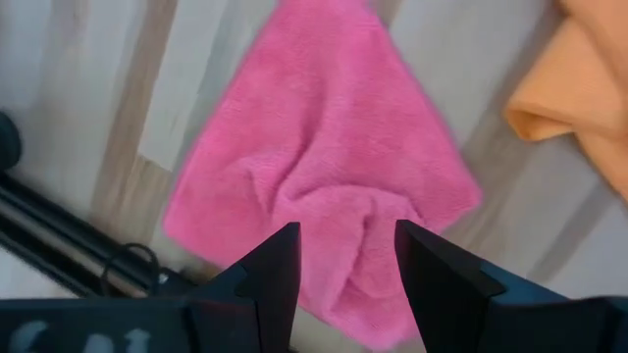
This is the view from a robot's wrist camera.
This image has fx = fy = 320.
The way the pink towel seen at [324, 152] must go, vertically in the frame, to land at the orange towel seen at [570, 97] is up.
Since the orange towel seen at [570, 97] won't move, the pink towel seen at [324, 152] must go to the right in the image to meet it.
